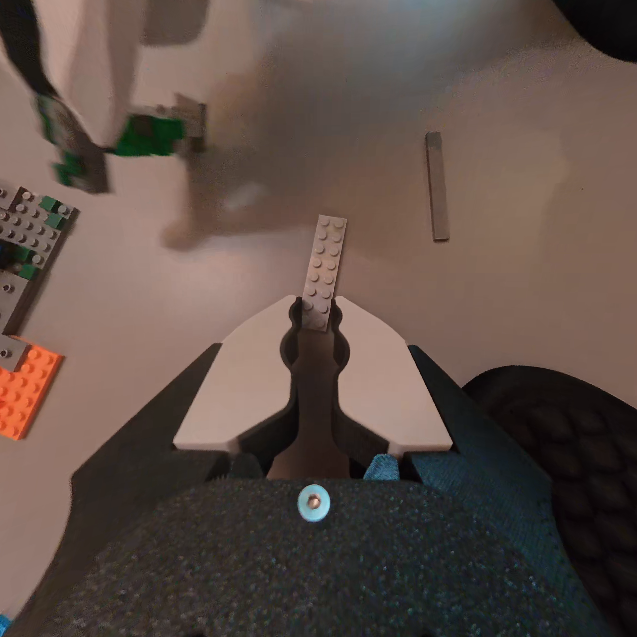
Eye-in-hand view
I'd like the distance from the camera to point column 216, row 157. Answer in a sentence.
=> Point column 216, row 157 lies at roughly 16.2 centimeters from the camera.
I want to know how far point column 251, row 237 is from point column 216, row 157. Answer in a sentence.
=> The 3D distance between point column 251, row 237 and point column 216, row 157 comes to 5.6 centimeters.
What's nearer the camera in this picture, point column 37, row 192 or point column 351, row 441? Answer in a sentence.
=> In the depth comparison of point column 37, row 192 and point column 351, row 441, the closer one is point column 351, row 441.
If I'm looking through this camera, how far away is point column 634, row 369? Answer in a sentence.
=> In this image, the depth of point column 634, row 369 is roughly 13.7 centimeters.
Kindly provide the distance between point column 37, row 192 and point column 34, row 569. Answer in a sentence.
=> The estimated distance from point column 34, row 569 to point column 37, row 192 is 20.9 centimeters.
How far back from the lens is point column 90, row 240? Answer in a sentence.
=> Looking through the camera, point column 90, row 240 is about 15.8 centimeters away.
